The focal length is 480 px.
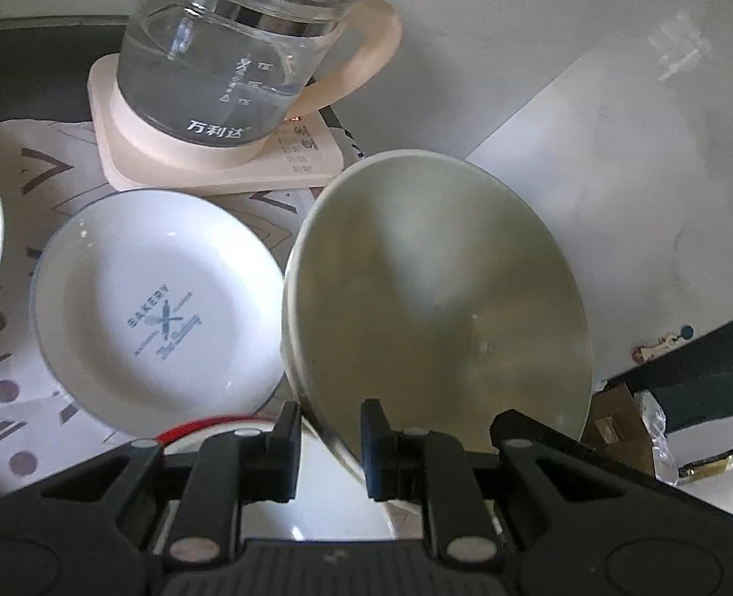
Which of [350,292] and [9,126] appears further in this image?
[9,126]

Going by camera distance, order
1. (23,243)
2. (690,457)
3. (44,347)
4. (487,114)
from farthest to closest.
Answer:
(690,457) → (487,114) → (23,243) → (44,347)

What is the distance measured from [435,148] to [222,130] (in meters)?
0.704

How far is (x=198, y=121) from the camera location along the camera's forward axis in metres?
0.298

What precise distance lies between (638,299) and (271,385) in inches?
31.35

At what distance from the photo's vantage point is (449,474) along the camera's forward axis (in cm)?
8.4

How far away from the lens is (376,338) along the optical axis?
0.699 ft

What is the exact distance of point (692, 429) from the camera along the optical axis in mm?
2231

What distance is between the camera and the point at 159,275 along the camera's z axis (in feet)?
1.026

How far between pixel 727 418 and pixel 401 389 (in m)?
2.830

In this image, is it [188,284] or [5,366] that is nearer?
[5,366]

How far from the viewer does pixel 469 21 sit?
1.934 feet

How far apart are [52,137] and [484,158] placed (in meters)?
0.907

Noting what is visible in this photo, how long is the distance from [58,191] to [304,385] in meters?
0.270

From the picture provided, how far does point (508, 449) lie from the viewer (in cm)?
9.3

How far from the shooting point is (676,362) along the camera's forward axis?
1.507 metres

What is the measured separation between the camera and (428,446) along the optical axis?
0.098 meters

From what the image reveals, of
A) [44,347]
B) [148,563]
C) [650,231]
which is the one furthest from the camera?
[650,231]

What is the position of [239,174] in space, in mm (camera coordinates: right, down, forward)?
(-101, -100, 366)

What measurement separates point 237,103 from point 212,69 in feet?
0.109

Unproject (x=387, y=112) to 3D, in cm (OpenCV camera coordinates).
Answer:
(3.7, -30.3, 73.9)

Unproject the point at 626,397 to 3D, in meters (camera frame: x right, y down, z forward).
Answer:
(0.799, 0.302, 1.275)

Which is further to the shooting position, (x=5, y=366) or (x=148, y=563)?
(x=5, y=366)
